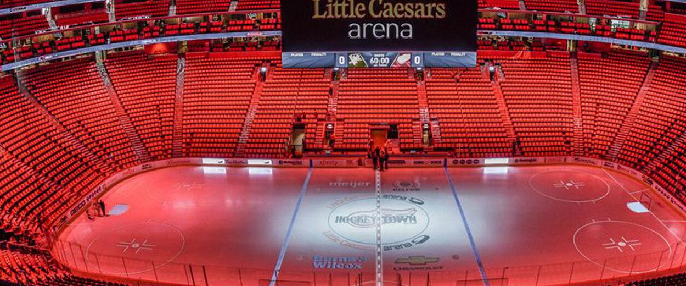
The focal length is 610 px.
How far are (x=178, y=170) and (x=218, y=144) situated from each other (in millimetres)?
2643

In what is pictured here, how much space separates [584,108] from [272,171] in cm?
1824

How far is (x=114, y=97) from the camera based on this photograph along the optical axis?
119 ft

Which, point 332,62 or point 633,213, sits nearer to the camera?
point 332,62

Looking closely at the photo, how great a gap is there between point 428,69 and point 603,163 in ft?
38.9

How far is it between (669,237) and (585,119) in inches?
462

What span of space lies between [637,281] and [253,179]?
18.2m

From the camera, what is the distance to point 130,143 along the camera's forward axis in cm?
3341

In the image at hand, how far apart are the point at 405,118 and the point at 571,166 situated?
9.37m

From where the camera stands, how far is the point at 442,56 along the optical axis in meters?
21.0

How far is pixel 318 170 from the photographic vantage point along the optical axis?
3223 centimetres

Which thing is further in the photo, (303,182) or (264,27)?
(264,27)

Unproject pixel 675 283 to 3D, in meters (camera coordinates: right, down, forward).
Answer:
(10.26, 4.33, 18.62)

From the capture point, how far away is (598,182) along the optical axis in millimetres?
29617

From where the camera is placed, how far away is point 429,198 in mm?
28150

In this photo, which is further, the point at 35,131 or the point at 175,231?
the point at 35,131

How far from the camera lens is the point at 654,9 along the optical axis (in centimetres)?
3706

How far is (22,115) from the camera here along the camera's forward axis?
3258 centimetres

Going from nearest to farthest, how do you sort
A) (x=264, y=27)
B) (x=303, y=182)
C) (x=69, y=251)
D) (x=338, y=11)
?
(x=338, y=11)
(x=69, y=251)
(x=303, y=182)
(x=264, y=27)

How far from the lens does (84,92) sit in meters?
35.9

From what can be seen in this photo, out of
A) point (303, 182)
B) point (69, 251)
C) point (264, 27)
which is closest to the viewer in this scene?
point (69, 251)

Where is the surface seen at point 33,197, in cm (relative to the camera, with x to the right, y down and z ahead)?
(-1344, 236, 2730)

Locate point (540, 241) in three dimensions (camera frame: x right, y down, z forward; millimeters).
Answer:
(7729, 3819, 23718)
